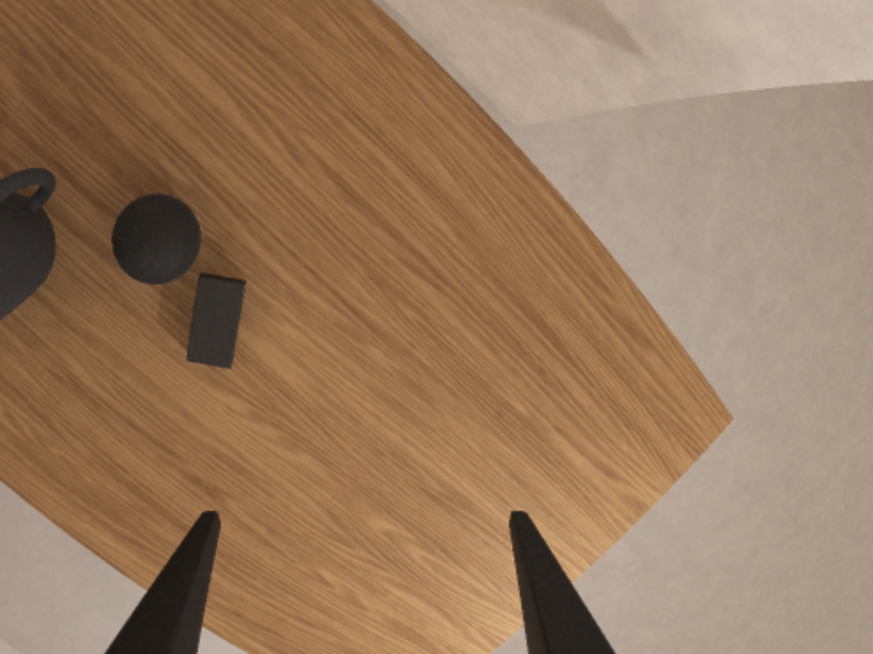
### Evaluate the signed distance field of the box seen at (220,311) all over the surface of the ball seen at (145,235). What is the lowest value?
0.4 inches

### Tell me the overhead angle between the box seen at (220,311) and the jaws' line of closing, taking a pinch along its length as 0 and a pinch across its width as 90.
77 deg

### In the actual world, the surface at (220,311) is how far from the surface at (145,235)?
3.0 inches

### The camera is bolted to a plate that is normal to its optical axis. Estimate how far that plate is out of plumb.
71 deg

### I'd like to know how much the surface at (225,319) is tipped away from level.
0 deg

